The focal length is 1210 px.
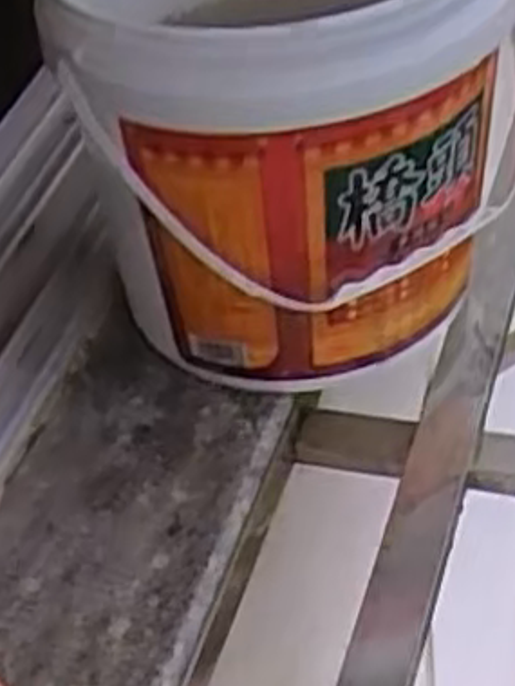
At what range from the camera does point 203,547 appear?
549 millimetres

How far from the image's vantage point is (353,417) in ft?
2.091

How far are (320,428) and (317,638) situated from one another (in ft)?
0.692

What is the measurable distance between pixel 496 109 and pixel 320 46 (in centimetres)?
11.9

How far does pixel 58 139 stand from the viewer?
0.699m

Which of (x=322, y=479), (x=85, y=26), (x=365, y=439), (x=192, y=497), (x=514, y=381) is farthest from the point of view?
(x=514, y=381)

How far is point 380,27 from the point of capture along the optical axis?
1.533 ft

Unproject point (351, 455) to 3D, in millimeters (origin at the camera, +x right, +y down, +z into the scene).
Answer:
(49, 59, 631)

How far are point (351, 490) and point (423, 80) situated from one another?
28.4 cm

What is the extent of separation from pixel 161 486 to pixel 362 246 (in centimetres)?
14.8

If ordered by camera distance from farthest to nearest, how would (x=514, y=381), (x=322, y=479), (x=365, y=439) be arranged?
(x=514, y=381)
(x=322, y=479)
(x=365, y=439)

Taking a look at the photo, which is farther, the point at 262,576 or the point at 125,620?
the point at 262,576

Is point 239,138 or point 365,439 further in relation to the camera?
point 365,439

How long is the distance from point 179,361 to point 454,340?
0.145 metres

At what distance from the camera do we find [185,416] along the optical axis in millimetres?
611

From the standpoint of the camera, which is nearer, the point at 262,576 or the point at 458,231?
the point at 458,231

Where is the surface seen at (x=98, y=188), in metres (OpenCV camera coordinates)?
(-0.084, -0.081, 0.650)

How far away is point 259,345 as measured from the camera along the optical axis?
0.588 m

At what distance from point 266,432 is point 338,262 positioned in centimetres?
10.0

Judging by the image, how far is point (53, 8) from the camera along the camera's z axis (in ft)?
1.624

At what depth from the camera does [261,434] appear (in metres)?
0.594

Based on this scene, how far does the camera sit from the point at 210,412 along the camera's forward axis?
0.610m

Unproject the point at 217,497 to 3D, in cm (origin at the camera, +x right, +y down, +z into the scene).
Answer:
(-1.9, 7.3, 57.0)
